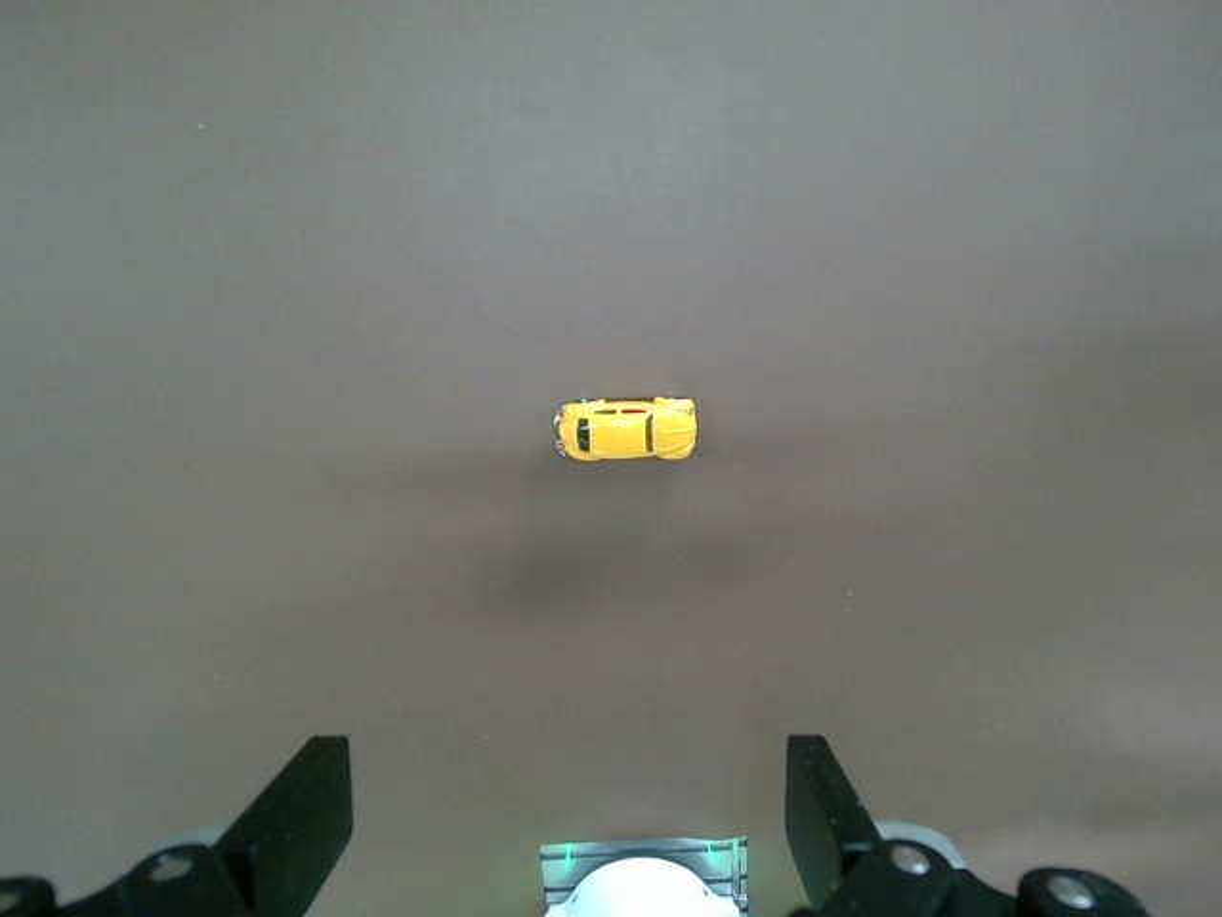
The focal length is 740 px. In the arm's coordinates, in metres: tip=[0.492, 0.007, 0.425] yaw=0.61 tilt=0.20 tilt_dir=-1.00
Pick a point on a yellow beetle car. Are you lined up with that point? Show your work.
Yellow beetle car: pixel (596, 428)
Going straight down, the gripper lands at: (606, 386)
Error right in the picture ≈ -0.008 m
Error up in the picture ≈ -0.025 m
Picture right, in the arm's axes = (cos(yaw), sin(yaw)) = (cos(0.61), sin(0.61)) = (0.820, 0.573)
Picture up, in the arm's axes = (-sin(yaw), cos(yaw)) = (-0.573, 0.820)
Move = error right · picture right + error up · picture up = -0.008 · (0.820, 0.573) + (-0.025) · (-0.573, 0.820) = (0.008, -0.025) m
New position = tip + move = (0.492, 0.007) + (0.008, -0.025) = (0.500, -0.018) m
Distance to move = √(0.008² + (-0.025)²) = 0.026 m
Lined up (within 0.02 m)? 0.026 ≥ 0.02, so no
